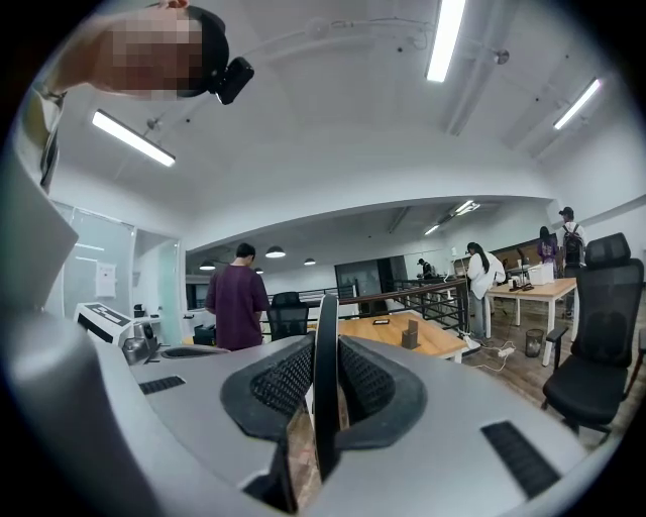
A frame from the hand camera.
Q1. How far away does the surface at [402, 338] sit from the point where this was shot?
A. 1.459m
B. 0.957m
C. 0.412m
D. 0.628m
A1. B

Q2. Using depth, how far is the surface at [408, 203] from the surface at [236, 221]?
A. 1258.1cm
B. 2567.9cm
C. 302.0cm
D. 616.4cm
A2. C

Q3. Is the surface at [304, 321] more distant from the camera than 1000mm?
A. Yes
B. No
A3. A

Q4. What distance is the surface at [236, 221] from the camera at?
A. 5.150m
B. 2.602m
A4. B

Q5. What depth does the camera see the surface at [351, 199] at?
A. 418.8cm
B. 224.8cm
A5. B

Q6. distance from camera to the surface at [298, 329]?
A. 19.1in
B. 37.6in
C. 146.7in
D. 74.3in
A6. D

